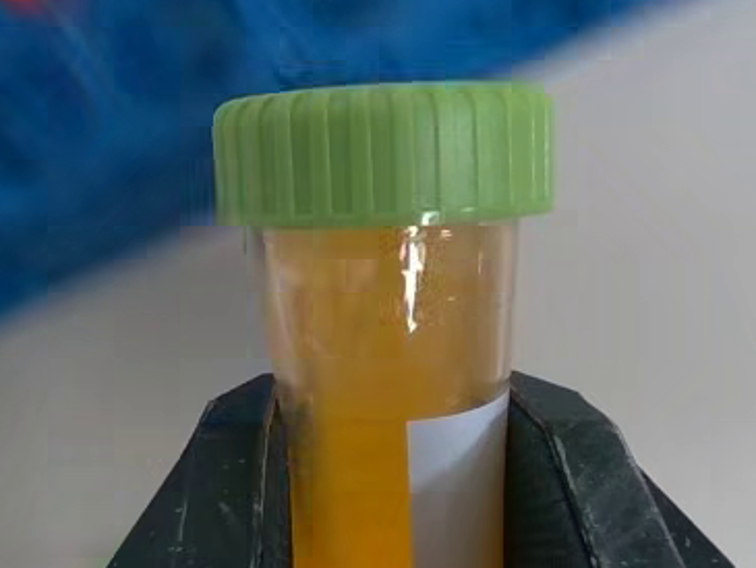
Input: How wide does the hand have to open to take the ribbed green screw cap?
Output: approx. 1.2 cm
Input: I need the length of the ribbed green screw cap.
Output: approx. 3.2 cm
